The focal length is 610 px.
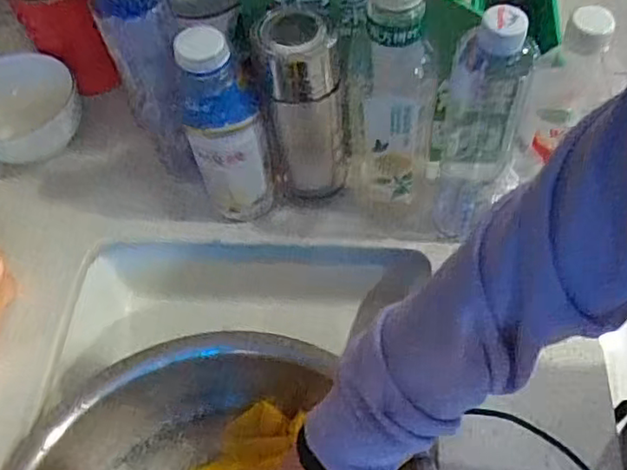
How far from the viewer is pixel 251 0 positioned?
515 millimetres

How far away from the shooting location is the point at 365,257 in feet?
2.012

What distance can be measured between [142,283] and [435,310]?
1.333 feet

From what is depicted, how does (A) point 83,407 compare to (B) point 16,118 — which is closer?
(A) point 83,407

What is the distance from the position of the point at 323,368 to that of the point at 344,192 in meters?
0.184

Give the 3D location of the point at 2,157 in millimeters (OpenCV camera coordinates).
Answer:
(-308, -76, 647)

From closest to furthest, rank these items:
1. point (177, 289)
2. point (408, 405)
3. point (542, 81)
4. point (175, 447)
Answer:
1. point (408, 405)
2. point (542, 81)
3. point (175, 447)
4. point (177, 289)

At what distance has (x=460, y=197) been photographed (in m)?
0.616

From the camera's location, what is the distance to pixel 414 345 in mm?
351

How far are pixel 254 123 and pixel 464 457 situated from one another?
325mm

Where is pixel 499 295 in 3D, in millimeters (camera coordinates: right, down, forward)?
(100, 32, 318)

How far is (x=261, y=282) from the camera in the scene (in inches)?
25.84

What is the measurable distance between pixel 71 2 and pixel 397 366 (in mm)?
518

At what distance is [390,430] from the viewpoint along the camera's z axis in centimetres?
36.9

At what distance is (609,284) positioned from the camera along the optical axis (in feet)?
0.916

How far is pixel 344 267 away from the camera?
0.628m

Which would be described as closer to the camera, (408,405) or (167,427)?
(408,405)

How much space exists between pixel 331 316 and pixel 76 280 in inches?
10.45

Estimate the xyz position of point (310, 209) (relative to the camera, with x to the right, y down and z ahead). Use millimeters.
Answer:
(-2, -25, 614)

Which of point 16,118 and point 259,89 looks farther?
point 16,118

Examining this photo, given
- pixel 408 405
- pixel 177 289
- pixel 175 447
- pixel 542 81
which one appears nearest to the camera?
pixel 408 405

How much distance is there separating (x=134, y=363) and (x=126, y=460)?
0.104 meters

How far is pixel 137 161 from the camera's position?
668 millimetres
